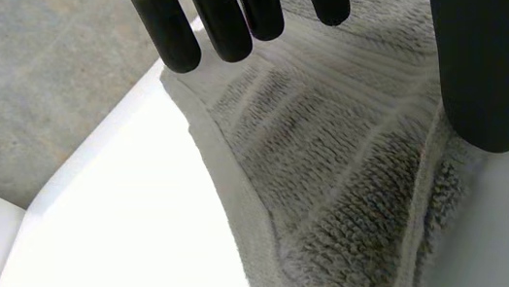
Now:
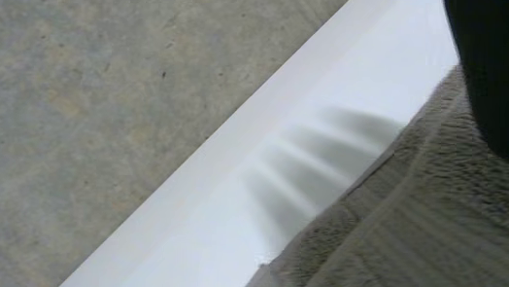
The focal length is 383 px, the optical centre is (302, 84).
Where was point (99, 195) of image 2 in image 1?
[95, 80]
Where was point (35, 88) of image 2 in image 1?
out of view
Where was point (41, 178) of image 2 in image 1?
[44, 66]
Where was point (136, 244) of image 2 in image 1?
[133, 109]
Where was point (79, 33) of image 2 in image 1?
out of view
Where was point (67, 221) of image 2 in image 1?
[71, 102]
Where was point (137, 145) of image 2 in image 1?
[123, 38]
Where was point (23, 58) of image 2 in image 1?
out of view
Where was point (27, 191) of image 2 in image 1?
[34, 77]
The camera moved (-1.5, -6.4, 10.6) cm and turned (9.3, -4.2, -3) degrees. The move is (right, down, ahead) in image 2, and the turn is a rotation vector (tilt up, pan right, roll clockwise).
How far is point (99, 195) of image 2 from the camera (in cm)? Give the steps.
Same point in image 1: (95, 80)
Lens distortion: small
Without the rotation = (95, 80) rotated by (-9.3, 4.2, 3) degrees = (127, 132)
Shift in y = 132 - 195 = -63 px
Pixels from centre = 132 - 84 = 48 px
Depth = (focal length * move down - pixels from centre * move ahead) / shift = (383 * (-6.4) - 48 * 10.6) / (-63) = (-2451.2 - 508.8) / (-63) = -2960 / (-63) = 47.0 cm
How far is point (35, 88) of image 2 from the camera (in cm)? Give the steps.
Same point in image 1: out of view, so can't triangulate
Estimated depth ≈ 43.2 cm
